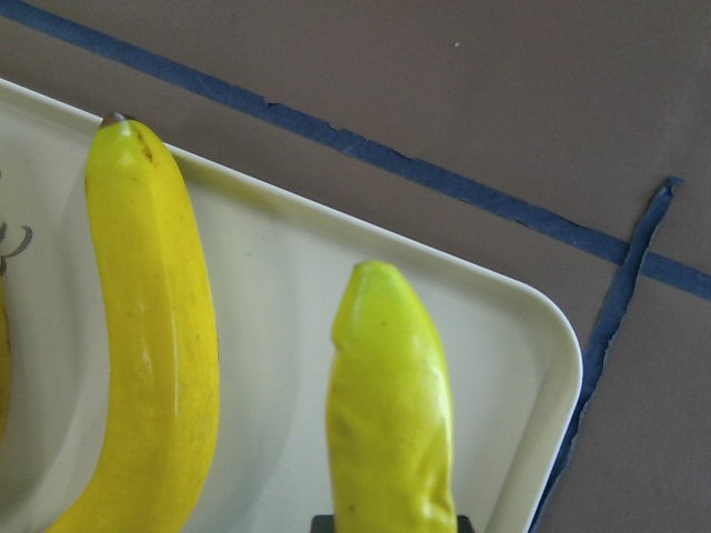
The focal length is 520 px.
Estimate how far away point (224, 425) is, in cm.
21.3
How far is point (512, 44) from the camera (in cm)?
21.8
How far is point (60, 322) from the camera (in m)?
0.221
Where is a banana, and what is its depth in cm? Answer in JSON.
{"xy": [389, 404], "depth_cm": 12.6}
